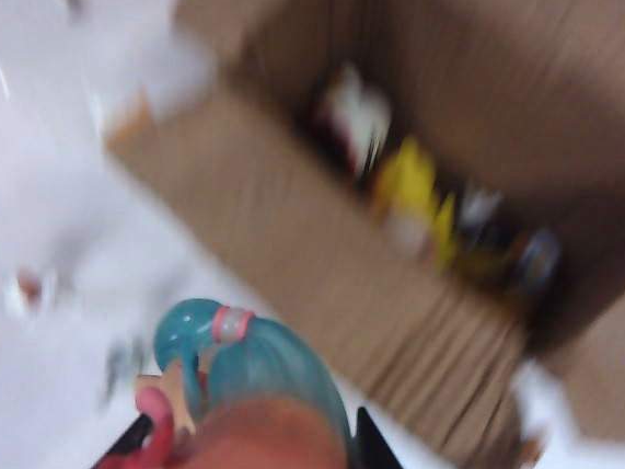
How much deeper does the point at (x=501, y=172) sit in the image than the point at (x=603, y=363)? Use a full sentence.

Behind the point at (x=603, y=363), at a greater camera distance, sits the point at (x=501, y=172), by 10.4 cm.

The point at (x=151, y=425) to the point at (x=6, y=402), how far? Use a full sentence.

As the crow flies, the point at (x=151, y=425) to the point at (x=6, y=402) is 27.3 cm.

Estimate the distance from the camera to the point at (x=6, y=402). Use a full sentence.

In this image, the depth of the point at (x=6, y=402) is roughly 30.4 cm.

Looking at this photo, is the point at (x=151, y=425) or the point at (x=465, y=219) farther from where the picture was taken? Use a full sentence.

Of the point at (x=151, y=425) and the point at (x=465, y=219), the camera is farther from the point at (x=465, y=219).

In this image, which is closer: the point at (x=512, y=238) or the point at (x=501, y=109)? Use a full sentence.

For the point at (x=512, y=238) versus the point at (x=501, y=109), closer to the camera is the point at (x=501, y=109).

